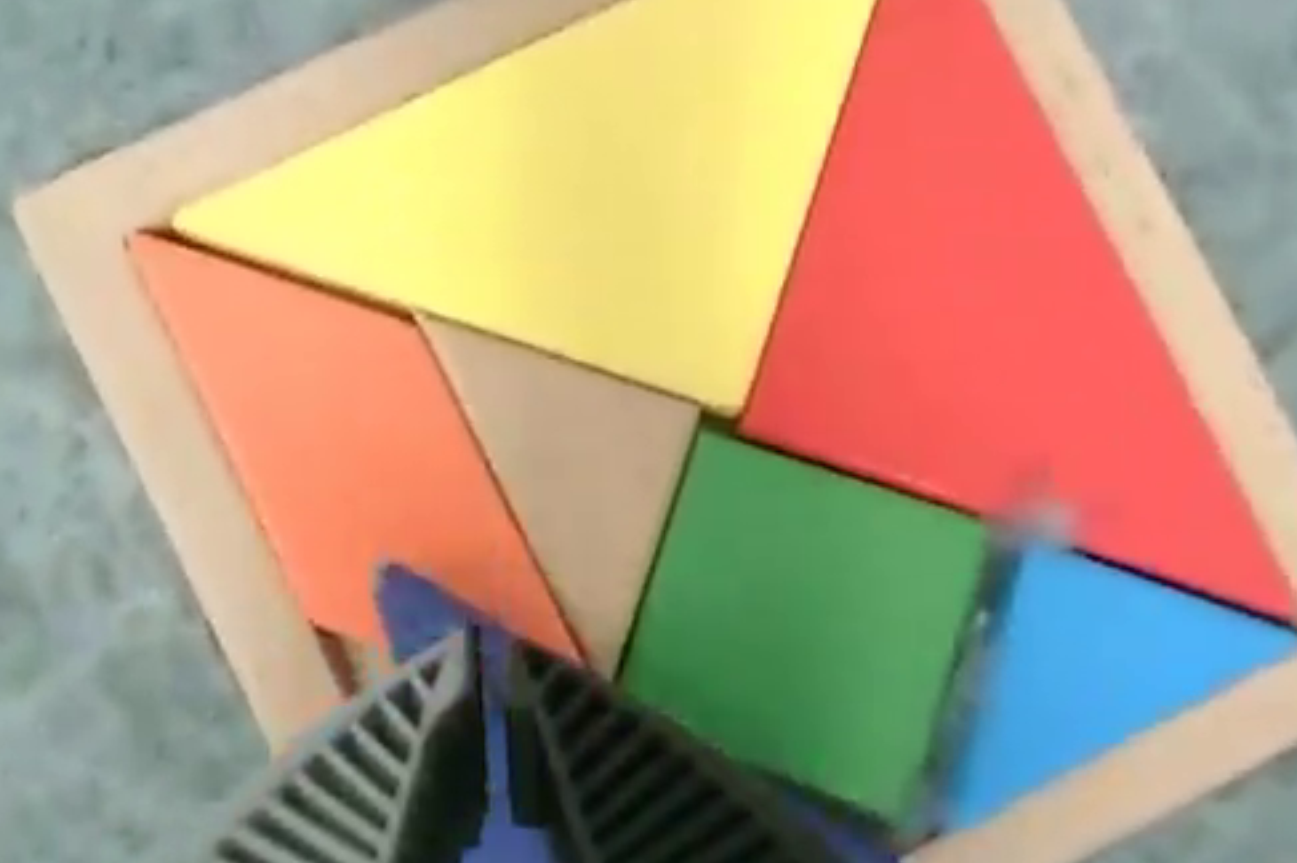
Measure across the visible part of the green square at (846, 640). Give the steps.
Physical span ~ 3.5 cm
Endpoints: (654, 571), (952, 679)
Span in the image = sqrt((952 - 654)**2 + (679 - 571)**2) = 317 px
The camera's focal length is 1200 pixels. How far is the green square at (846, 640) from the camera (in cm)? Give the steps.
Depth = focal length * physical span / span in the image = 1200 * 3.5 / 317 = 13.2 cm
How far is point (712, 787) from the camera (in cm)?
10.2
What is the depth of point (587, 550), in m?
0.135
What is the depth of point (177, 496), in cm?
13.5
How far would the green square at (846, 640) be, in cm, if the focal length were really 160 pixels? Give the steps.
Depth = focal length * physical span / span in the image = 160 * 3.5 / 317 = 1.8 cm
